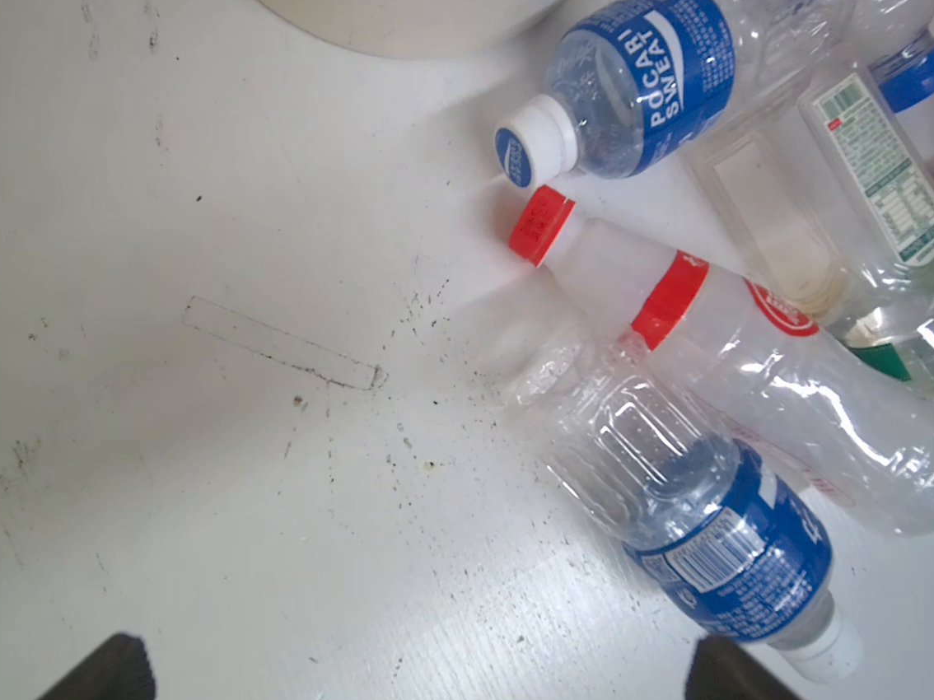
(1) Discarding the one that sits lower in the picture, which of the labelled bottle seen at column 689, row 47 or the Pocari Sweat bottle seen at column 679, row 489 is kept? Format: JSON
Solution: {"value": "the labelled bottle"}
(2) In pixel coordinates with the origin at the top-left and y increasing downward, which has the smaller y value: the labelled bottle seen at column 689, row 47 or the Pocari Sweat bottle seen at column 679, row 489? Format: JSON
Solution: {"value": "the labelled bottle"}
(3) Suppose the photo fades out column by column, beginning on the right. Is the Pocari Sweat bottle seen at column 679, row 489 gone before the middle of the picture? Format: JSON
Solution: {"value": "yes"}
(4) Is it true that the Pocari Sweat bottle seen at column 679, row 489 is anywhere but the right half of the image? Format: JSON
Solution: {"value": "no"}
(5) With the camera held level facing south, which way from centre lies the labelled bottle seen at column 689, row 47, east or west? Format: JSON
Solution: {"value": "west"}
